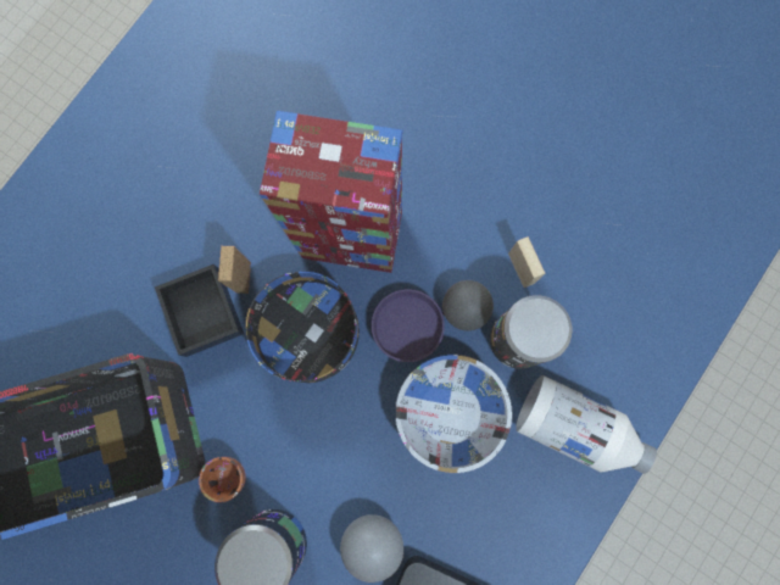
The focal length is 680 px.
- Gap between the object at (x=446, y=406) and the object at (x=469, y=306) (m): 0.036 meters
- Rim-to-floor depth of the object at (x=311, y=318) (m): 0.056 meters
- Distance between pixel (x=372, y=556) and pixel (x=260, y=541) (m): 0.115 meters
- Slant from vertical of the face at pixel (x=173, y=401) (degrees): 0 deg
